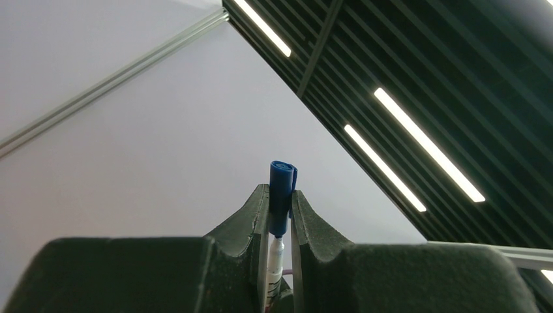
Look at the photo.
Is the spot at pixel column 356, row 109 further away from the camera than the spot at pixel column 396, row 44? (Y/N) Y
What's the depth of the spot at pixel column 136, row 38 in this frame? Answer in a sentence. That's 794 mm.
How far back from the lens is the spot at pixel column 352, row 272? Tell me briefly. 33 mm, roughly.
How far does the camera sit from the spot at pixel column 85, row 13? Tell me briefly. 639 mm, roughly.
